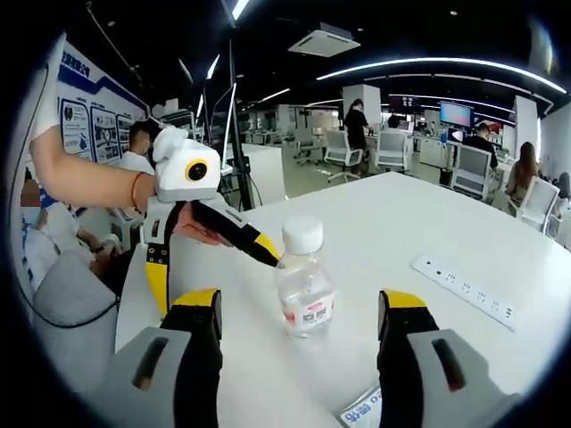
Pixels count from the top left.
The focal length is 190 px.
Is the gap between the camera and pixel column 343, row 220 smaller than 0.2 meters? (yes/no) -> no
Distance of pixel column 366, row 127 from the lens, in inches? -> About 119.8 inches from the camera.
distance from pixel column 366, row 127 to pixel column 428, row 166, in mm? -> My estimate is 2577 millimeters.
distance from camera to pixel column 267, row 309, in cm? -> The depth is 25.7 centimeters.
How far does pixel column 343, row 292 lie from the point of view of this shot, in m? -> 0.279 meters or so.
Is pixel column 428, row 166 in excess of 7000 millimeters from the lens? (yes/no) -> no
